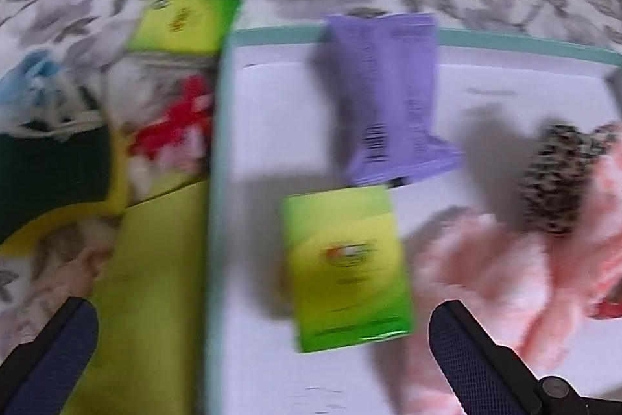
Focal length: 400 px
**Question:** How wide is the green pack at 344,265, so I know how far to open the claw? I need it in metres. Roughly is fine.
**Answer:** 0.05 metres

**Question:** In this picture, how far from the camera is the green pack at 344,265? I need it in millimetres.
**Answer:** 150 millimetres

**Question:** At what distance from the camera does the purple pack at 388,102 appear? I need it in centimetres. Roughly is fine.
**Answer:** 18 centimetres

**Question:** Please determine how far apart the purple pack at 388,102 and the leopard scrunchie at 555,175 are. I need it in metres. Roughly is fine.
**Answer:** 0.09 metres

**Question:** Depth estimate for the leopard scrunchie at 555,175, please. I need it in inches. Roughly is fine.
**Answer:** 6 inches

